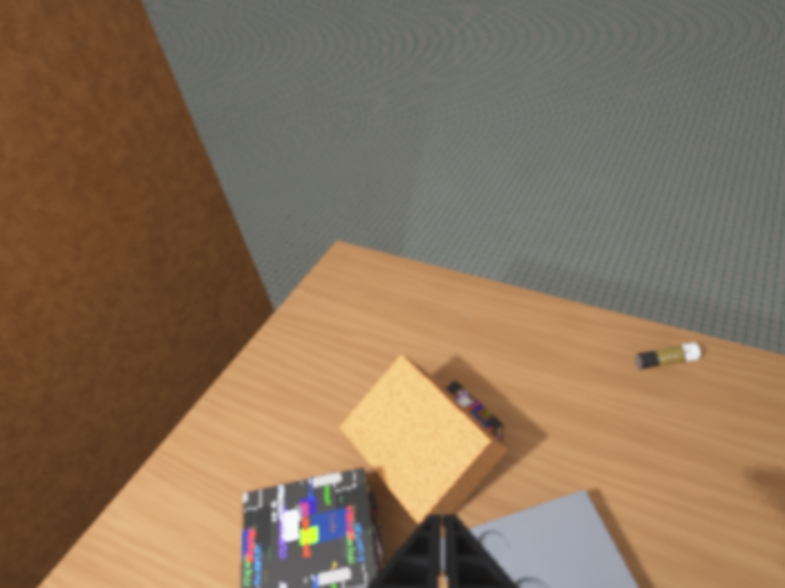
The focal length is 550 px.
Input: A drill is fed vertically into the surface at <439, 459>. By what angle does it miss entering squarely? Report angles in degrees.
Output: Approximately 28 degrees.
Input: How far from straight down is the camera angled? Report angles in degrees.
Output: Approximately 46 degrees.
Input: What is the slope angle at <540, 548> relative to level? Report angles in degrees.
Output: Approximately 0 degrees.
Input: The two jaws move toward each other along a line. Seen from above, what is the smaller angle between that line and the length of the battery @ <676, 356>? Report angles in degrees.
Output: Approximately 10 degrees.
